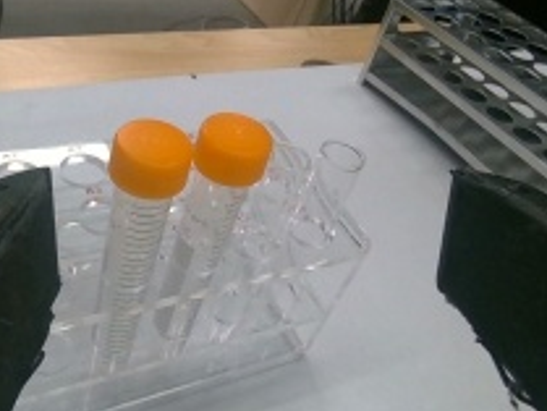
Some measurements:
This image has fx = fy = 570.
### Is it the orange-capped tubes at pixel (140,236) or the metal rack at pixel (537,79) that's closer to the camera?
orange-capped tubes

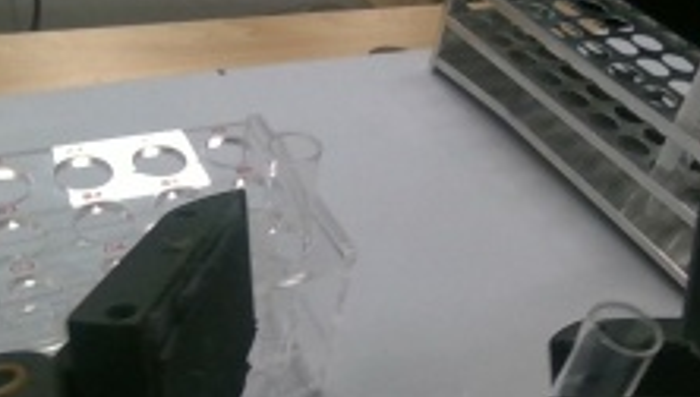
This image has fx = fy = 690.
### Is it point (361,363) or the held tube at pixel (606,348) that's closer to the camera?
held tube at pixel (606,348)

